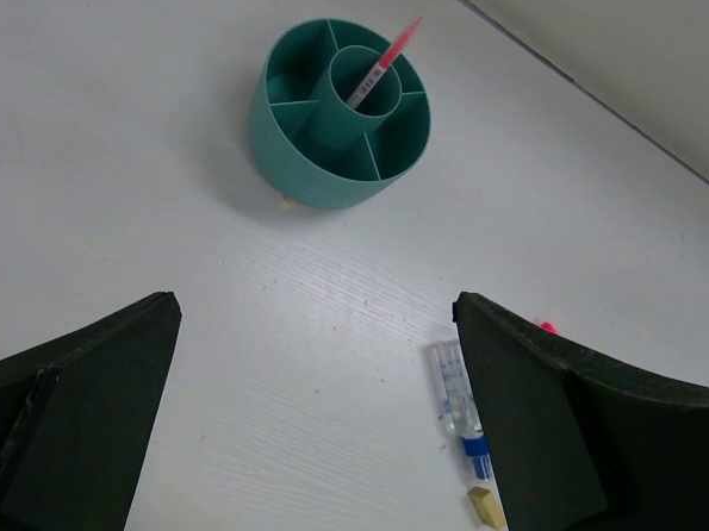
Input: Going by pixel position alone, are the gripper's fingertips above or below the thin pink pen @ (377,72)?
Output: below
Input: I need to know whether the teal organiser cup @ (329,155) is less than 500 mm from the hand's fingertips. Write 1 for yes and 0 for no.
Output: 1
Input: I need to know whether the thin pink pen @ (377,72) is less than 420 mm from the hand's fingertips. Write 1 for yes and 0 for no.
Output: 1
